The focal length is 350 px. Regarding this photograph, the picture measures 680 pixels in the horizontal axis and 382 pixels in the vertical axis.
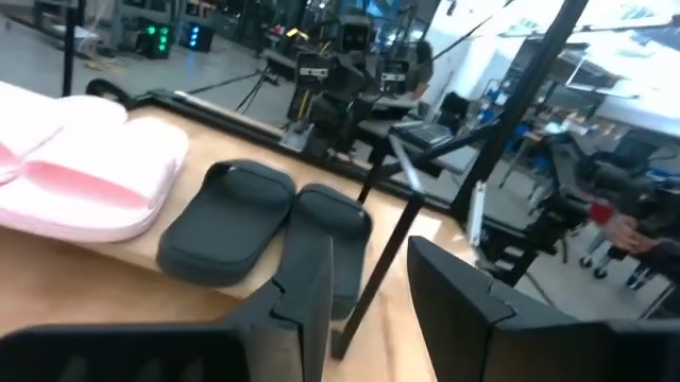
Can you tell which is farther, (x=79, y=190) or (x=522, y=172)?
(x=522, y=172)

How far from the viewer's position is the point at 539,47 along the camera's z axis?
0.677 m

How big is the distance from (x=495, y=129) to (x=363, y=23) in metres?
0.370

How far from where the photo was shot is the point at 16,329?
0.250 metres

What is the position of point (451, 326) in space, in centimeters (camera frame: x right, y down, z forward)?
(2.4, 2.9, 7.5)

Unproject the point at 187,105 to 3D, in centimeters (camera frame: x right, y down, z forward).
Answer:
(-35.7, -20.5, 78.7)

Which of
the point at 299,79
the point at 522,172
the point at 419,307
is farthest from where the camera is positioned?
the point at 522,172

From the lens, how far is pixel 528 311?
0.201ft

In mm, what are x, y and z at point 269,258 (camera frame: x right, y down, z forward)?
(-71, 62, 334)

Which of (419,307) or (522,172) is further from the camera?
(522,172)

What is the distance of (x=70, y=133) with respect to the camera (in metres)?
0.300

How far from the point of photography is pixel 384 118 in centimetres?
134.2

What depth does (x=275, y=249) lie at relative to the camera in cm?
34.7

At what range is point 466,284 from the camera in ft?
0.237

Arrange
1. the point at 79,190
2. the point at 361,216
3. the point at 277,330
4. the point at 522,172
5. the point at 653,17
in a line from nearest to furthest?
the point at 277,330 < the point at 79,190 < the point at 361,216 < the point at 653,17 < the point at 522,172

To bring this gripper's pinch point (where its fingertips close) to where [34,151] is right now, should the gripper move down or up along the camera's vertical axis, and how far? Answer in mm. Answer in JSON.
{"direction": "up", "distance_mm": 54}

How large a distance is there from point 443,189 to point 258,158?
0.545m

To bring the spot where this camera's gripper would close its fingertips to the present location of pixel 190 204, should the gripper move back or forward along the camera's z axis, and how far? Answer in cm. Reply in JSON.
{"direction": "forward", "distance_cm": 21.3}

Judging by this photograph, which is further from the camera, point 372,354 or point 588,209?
point 588,209

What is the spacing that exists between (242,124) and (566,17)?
70.0 cm

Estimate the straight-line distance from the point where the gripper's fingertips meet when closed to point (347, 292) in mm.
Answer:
200

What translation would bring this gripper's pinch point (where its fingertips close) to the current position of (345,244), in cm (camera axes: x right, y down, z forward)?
(-0.7, 3.4, 25.8)

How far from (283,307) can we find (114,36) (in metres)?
4.640

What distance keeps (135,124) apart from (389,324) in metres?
0.401

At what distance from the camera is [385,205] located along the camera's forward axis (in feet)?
2.508

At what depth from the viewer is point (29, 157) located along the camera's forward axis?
26.4 cm
